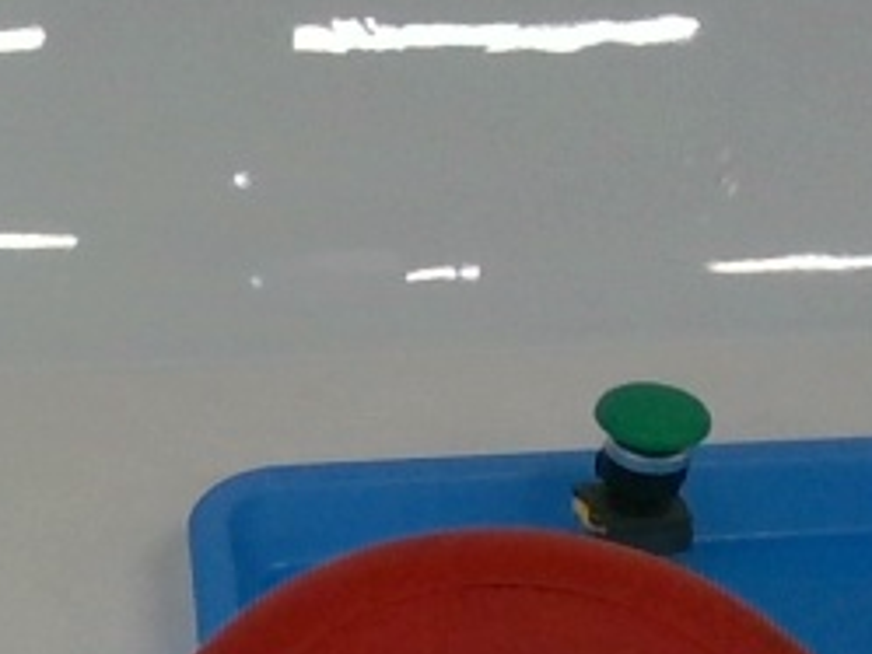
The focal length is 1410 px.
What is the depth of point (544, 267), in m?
0.671
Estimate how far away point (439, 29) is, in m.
0.634
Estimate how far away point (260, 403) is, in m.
0.619
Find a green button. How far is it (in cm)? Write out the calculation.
Pixel: (649, 417)
Opposite edges: (597, 419), (709, 419)
Apparent span = 709 − 597 = 112 px
Physical span ≈ 3.8 cm
Distance = focal length × physical span / apparent span = 1410 × 3.8 / 112 = 47.8 cm
